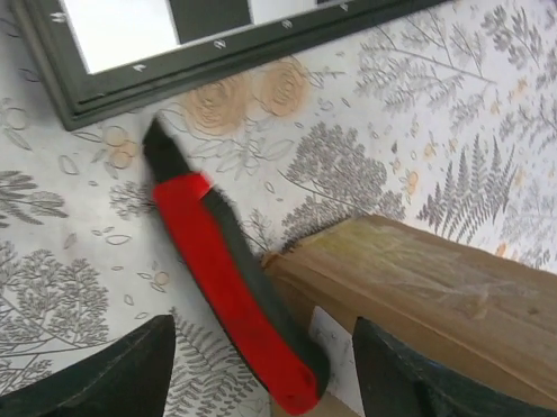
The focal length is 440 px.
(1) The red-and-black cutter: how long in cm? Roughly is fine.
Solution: 15
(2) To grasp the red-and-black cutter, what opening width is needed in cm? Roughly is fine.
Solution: 3
